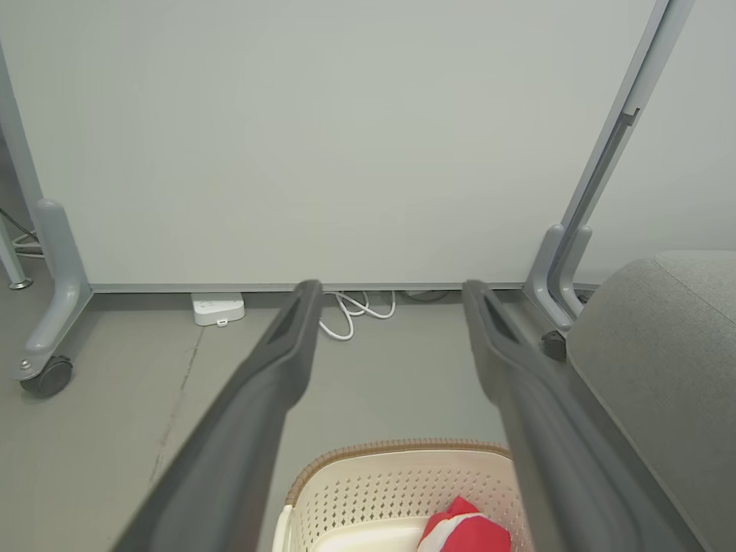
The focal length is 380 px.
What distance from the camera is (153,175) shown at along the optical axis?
2.037 ft

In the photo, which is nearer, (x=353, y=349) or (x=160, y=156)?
(x=160, y=156)

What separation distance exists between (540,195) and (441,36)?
37.3 cm

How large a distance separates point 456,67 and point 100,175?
58.9 cm

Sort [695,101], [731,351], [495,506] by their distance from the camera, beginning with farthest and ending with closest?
1. [695,101]
2. [495,506]
3. [731,351]

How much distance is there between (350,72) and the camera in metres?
0.567

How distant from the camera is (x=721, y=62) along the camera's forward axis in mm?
614

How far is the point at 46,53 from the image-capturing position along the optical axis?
50.6 cm

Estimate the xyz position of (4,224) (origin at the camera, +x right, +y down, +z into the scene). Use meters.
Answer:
(-0.752, -0.108, 0.812)

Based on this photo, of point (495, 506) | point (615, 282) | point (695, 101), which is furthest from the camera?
point (695, 101)

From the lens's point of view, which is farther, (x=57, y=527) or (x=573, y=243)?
(x=573, y=243)

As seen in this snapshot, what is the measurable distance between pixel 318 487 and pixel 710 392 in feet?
1.508

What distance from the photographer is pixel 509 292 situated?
98.0 cm

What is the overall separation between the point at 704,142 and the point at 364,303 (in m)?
0.827

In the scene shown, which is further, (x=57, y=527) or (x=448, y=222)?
(x=448, y=222)

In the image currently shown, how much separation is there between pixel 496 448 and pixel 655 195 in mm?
731

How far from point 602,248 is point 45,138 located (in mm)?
1098

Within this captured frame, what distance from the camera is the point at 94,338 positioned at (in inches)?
28.25

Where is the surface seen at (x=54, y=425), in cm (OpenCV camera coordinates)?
(-45.9, 21.9, 57.9)

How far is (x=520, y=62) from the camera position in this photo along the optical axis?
58.6 centimetres

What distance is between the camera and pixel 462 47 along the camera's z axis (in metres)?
0.564

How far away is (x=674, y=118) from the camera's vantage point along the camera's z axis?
26.55 inches

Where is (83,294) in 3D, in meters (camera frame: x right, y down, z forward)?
(-0.507, 0.033, 0.709)
